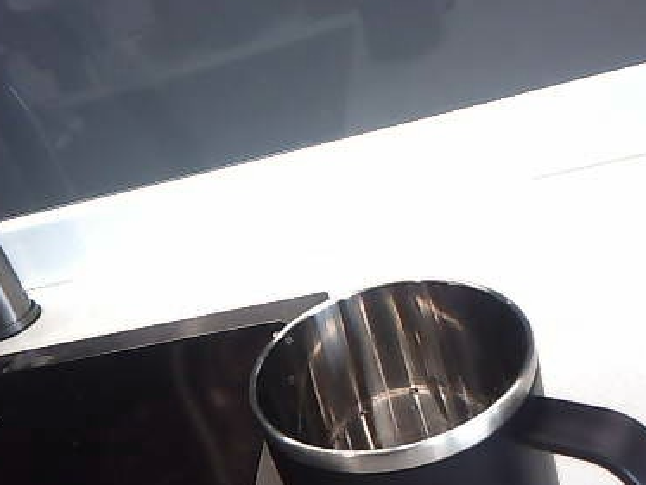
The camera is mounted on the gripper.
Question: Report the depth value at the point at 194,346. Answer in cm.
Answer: 47.5 cm

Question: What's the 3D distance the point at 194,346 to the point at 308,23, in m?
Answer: 0.232 m

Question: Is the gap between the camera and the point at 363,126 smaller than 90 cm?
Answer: yes

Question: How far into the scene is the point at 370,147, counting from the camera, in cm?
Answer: 55.9 cm

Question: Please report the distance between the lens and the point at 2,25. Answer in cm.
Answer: 55.4 cm

